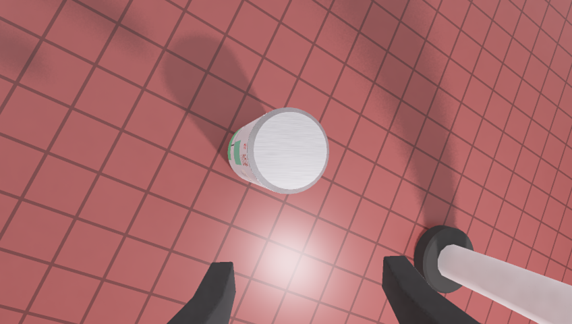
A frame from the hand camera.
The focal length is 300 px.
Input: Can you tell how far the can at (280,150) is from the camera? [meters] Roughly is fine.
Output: The can at (280,150) sits about 0.22 meters away.
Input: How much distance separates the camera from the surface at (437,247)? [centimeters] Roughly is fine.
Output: 40 centimeters, roughly.
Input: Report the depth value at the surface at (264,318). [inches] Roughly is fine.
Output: Its depth is about 14 inches.
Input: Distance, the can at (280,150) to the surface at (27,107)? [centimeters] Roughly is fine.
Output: approx 24 centimeters
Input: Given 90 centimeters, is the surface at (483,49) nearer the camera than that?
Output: yes
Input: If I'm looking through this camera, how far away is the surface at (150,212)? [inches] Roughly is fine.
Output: Close to 12 inches.
